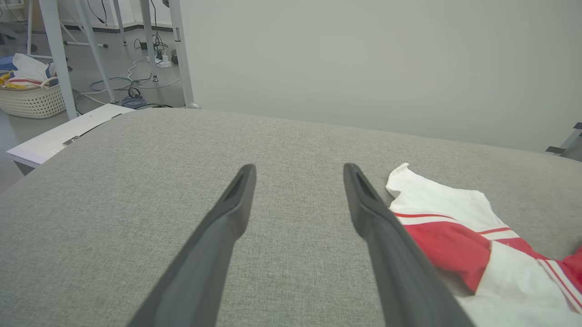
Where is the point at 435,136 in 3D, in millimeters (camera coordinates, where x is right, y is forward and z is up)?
(439, 662, 59)

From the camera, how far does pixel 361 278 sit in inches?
7.60

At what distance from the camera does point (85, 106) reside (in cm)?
107.0

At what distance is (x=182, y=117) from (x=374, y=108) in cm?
49.8

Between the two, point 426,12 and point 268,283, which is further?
point 426,12

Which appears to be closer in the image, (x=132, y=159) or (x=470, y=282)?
(x=470, y=282)

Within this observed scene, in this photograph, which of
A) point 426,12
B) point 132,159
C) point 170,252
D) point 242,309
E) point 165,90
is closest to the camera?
point 242,309

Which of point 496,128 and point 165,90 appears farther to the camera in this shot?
point 165,90

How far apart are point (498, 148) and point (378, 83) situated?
30.1 centimetres

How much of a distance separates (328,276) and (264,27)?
552mm

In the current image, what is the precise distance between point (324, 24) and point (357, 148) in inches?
13.35

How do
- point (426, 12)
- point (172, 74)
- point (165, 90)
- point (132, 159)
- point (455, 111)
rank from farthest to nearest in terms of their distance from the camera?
point (172, 74) → point (165, 90) → point (455, 111) → point (426, 12) → point (132, 159)

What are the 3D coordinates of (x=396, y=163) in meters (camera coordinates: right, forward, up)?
(0.160, 0.333, -0.011)

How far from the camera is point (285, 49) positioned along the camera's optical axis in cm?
56.2

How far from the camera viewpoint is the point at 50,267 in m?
0.174

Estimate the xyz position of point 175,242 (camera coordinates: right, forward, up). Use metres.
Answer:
(-0.105, 0.202, -0.080)

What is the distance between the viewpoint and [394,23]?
50.0 centimetres

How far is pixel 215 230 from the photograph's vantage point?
71 mm

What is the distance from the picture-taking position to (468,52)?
20.33 inches

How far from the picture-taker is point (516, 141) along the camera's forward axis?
2.122 feet

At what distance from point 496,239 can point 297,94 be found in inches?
20.58

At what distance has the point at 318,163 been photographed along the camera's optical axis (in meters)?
0.310

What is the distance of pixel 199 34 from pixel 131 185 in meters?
0.471
